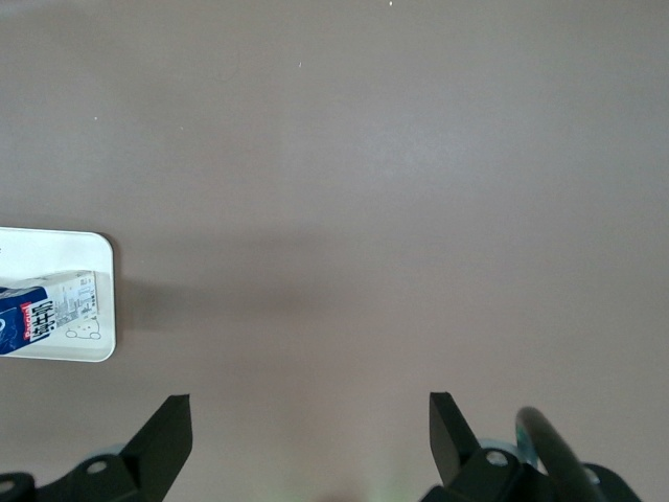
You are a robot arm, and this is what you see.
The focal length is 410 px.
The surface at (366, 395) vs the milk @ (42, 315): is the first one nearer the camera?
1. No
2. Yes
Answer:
1. No
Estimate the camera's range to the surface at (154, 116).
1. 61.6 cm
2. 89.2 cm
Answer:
1. 61.6 cm
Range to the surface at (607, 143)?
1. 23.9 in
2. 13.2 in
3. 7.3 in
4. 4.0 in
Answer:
1. 23.9 in
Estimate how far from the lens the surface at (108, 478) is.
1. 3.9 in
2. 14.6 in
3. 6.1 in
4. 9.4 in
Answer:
1. 3.9 in
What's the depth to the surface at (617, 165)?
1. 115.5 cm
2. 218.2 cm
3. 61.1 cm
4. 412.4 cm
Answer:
3. 61.1 cm
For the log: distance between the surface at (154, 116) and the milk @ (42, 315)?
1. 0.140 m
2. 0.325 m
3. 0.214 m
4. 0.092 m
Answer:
2. 0.325 m
